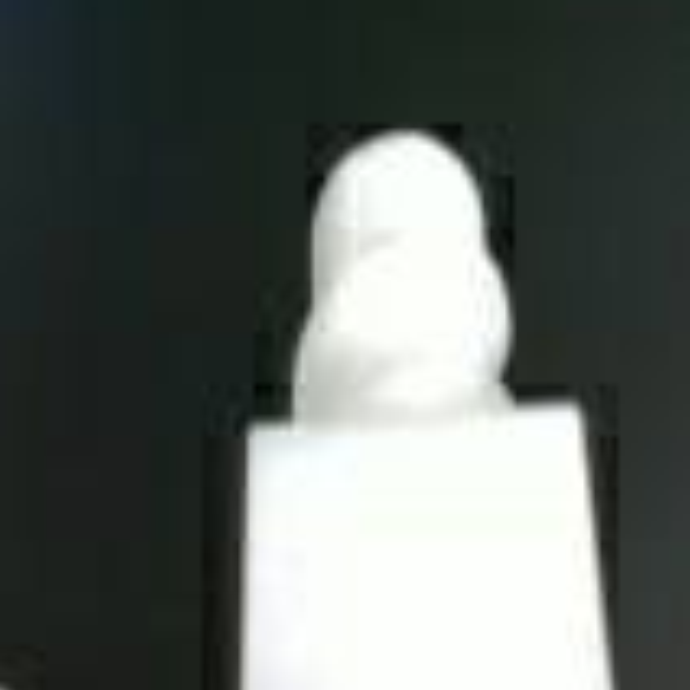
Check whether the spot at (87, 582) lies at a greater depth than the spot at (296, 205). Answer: no
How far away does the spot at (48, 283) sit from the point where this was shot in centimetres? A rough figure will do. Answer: Estimated at 23 cm.
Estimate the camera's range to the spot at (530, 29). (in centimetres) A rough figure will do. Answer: Close to 26 cm.
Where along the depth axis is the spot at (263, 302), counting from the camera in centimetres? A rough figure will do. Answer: About 23 cm.
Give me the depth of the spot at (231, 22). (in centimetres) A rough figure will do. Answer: Its depth is about 26 cm.
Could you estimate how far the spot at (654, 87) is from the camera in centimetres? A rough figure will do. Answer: 25 cm from the camera.
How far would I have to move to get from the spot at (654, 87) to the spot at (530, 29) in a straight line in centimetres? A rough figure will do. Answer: That's roughly 3 cm.
